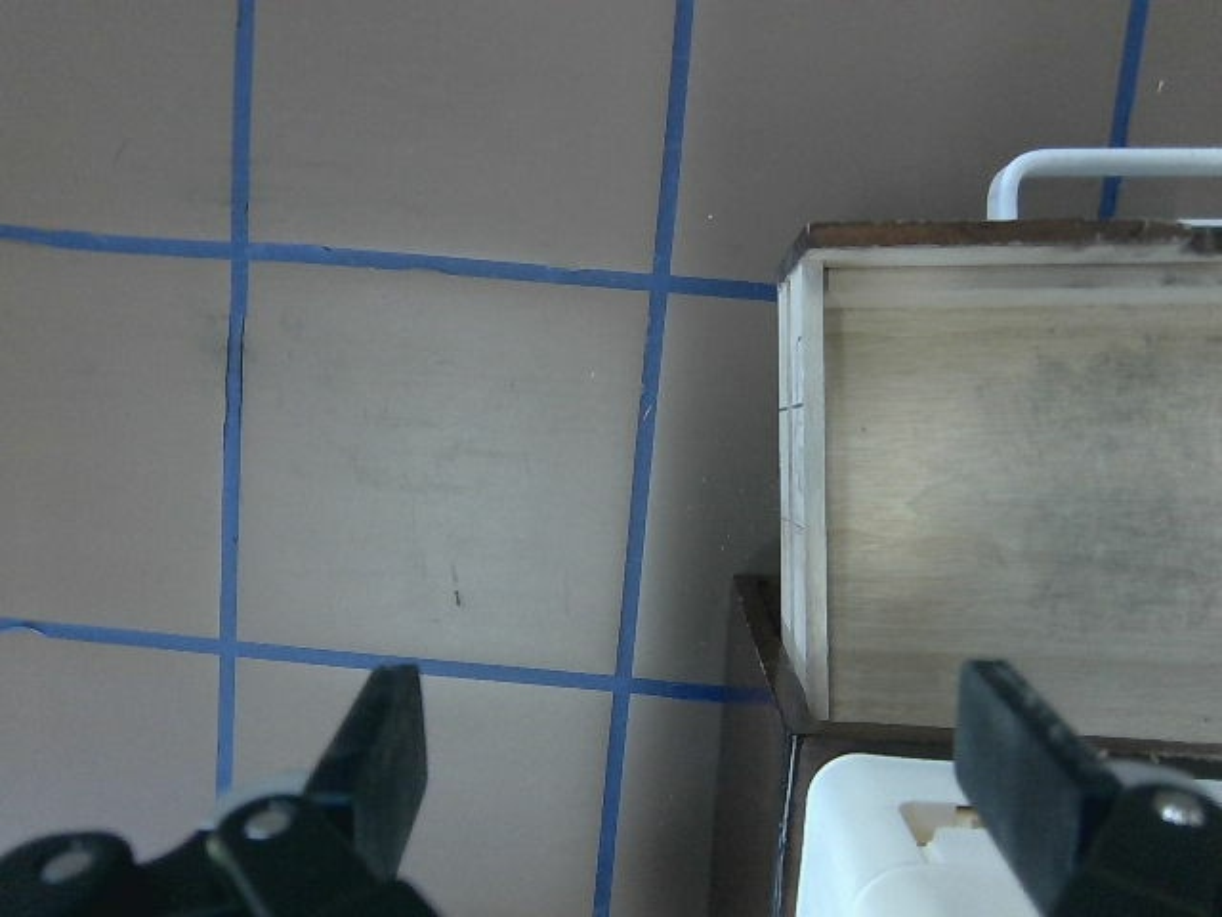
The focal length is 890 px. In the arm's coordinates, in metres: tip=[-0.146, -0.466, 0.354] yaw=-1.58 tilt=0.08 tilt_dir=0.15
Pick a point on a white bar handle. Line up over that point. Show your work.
White bar handle: pixel (1165, 161)
Going straight down, the gripper lands at: (669, 447)
Offset right in the image ~ 0.197 m
Offset up in the image ~ 0.128 m
Image right, in the arm's axes = (cos(yaw), sin(yaw)) = (cos(-1.58), sin(-1.58)) = (-0.009, -1.000)
Image up, in the arm's axes = (-sin(yaw), cos(yaw)) = (1.000, -0.009)
Move = offset right * image right + offset up * image up = 0.197 * (-0.009, -1.000) + 0.128 * (1.000, -0.009) = (0.126, -0.198) m
Goal = tip + move = (-0.146, -0.466) + (0.126, -0.198) = (-0.020, -0.664) m
Distance to move = sqrt(0.126**2 + (-0.198)**2) = 0.235 m
Already lined up (within 0.02 m)? 0.235 >= 0.02, so no
